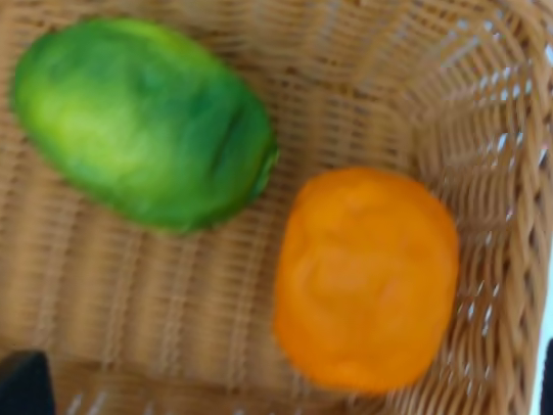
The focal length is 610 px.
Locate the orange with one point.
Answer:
(367,275)

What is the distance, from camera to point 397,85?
25.6 centimetres

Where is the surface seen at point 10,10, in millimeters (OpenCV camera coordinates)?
(-103, -76, 243)

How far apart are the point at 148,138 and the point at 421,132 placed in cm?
12.2

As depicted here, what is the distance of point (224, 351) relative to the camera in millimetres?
248

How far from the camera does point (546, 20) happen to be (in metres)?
0.20

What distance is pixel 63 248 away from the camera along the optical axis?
24.3cm

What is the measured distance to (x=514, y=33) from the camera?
0.666ft

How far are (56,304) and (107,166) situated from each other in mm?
78

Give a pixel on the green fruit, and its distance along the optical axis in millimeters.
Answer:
(145, 124), 189 millimeters

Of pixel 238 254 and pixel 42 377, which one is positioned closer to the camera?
pixel 42 377

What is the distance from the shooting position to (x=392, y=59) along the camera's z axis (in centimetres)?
24.2

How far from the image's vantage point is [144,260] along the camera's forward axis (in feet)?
0.81

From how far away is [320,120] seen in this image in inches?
10.12

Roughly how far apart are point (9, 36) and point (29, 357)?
0.17 metres

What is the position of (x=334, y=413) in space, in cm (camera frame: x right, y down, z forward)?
(2.4, 8.4, 24.9)

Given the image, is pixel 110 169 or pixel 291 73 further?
pixel 291 73

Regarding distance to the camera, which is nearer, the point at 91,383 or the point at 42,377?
the point at 42,377

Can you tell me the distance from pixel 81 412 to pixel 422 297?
12.2 cm
